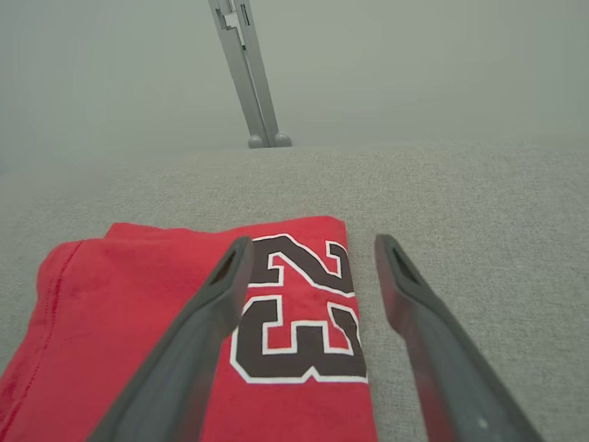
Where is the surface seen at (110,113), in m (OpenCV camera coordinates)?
(-0.473, -0.278, 0.783)

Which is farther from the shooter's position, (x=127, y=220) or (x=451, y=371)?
(x=127, y=220)

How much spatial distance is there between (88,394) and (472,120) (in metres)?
0.740

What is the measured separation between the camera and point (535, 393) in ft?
0.481

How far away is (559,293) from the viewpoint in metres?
0.182

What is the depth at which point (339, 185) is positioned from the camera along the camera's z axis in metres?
0.304

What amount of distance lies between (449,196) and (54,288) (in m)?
0.313

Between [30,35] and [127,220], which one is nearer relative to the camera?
[127,220]

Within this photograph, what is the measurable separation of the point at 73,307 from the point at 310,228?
16.5 centimetres

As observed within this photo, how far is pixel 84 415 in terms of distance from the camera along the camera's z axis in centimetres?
15.9

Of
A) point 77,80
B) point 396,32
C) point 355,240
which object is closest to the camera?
point 355,240

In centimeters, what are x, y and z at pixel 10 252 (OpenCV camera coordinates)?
(-30.5, 3.4, 32.3)

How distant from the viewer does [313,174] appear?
331 millimetres

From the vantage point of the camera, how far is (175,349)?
0.066 metres

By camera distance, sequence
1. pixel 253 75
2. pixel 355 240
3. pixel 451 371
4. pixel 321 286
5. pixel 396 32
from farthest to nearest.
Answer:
1. pixel 253 75
2. pixel 396 32
3. pixel 355 240
4. pixel 321 286
5. pixel 451 371

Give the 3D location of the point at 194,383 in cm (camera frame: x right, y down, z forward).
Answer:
(-2.1, 3.4, 6.4)

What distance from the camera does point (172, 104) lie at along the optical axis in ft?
2.412

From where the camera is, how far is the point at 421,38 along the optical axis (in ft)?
1.790

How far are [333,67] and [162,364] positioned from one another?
2.142 ft

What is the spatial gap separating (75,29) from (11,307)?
67.5cm

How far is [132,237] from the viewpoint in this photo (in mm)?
245

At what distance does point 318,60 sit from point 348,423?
0.628 metres

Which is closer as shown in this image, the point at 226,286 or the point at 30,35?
the point at 226,286
